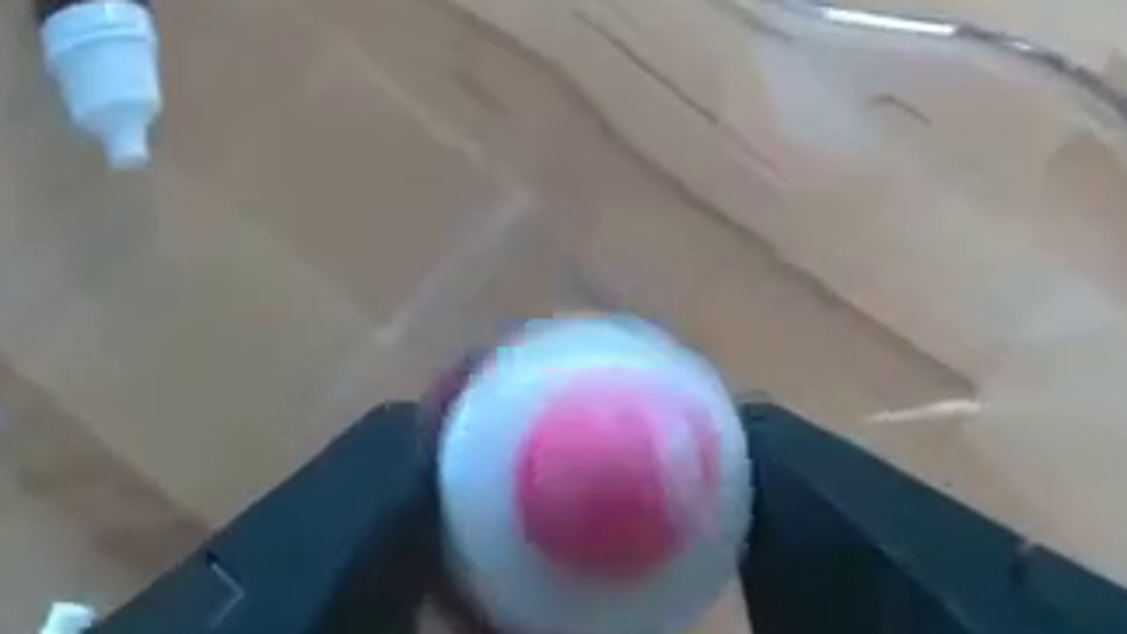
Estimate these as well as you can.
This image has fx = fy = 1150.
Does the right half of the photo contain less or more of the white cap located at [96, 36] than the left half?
less
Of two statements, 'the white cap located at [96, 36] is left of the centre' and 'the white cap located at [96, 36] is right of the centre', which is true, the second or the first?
the first
